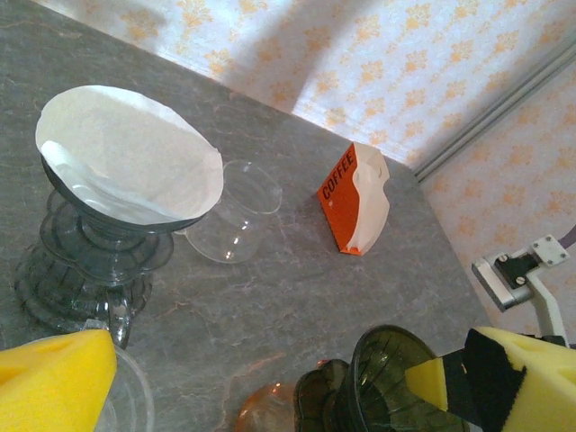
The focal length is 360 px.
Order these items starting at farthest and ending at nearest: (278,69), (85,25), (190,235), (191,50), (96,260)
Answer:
(278,69) → (191,50) → (85,25) → (190,235) → (96,260)

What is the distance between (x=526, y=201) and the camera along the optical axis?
771mm

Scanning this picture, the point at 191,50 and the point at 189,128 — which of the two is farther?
the point at 191,50

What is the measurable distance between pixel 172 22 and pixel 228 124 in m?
0.19

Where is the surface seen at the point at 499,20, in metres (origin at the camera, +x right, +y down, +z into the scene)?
(0.423, -0.386, 0.688)

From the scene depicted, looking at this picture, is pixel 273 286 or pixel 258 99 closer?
pixel 273 286

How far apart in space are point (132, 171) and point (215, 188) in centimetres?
6.6

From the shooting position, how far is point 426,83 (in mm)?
780

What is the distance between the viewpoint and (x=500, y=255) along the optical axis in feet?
0.87

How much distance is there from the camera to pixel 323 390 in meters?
0.27

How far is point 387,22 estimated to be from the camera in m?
0.66

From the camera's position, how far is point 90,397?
8.5 cm

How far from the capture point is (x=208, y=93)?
640mm

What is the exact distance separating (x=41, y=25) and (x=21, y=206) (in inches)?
12.81

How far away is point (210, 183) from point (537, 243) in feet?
0.77

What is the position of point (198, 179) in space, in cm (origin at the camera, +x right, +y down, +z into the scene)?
(-5.9, -2.6, 24.7)

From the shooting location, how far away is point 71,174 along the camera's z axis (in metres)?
0.19
